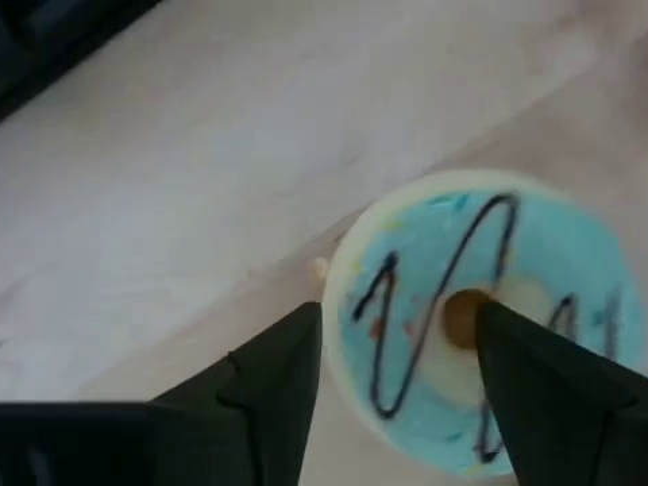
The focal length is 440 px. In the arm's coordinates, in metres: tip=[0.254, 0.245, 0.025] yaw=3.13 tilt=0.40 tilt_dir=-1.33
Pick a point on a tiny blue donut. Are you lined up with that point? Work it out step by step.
Tiny blue donut: pixel (474, 236)
Where the gripper would land: (402, 323)
Offset right in the image ≈ 0.018 m
Offset up in the image ≈ 0.021 m
Image right, in the arm's axes = (cos(yaw), sin(yaw)) = (cos(3.13), sin(3.13)) = (-1.000, 0.012)
Image up, in the arm's axes = (-sin(yaw), cos(yaw)) = (-0.012, -1.000)
Move = offset right * image right + offset up * image up = 0.018 * (-1.000, 0.012) + 0.021 * (-0.012, -1.000) = (-0.018, -0.021) m
Target = tip + move = (0.254, 0.245) + (-0.018, -0.021) = (0.236, 0.224) m
Distance to move = sqrt((-0.018)^2 + (-0.021)^2) = 0.028 m
Lined up (within 0.02 m)? 0.028 >= 0.02, so no
